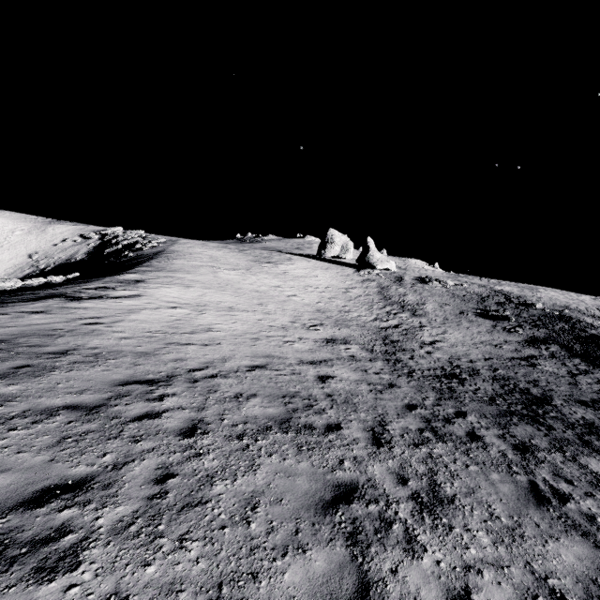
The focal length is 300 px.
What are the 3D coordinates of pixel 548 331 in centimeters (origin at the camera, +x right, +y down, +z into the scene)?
(2426, 306, 2923)

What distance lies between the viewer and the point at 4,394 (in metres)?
6.10

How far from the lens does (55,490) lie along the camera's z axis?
3896 mm

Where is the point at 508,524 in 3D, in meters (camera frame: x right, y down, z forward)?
(3.35, 3.61, 4.82)

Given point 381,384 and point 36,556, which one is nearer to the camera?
point 36,556

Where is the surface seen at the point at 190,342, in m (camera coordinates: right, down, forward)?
(-4.56, 1.78, 12.52)

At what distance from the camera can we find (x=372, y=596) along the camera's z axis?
128 inches

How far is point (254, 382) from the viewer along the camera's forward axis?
940cm

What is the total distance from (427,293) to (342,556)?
42609mm

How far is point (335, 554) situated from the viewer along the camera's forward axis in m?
3.69

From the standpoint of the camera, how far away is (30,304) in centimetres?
1359

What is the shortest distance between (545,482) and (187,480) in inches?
284

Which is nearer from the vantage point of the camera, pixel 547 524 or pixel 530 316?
pixel 547 524

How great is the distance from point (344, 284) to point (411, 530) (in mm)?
39512

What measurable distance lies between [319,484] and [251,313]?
1766 cm

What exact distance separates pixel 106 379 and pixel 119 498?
14.8 feet

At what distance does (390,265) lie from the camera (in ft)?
175

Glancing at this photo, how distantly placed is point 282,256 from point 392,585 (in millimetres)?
54034

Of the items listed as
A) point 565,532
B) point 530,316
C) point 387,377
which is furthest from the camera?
point 530,316

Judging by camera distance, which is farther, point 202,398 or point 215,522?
point 202,398

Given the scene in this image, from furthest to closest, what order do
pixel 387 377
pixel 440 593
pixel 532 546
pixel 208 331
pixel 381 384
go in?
pixel 208 331 → pixel 387 377 → pixel 381 384 → pixel 532 546 → pixel 440 593

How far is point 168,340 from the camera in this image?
12172mm

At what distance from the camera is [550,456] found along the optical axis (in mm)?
7715
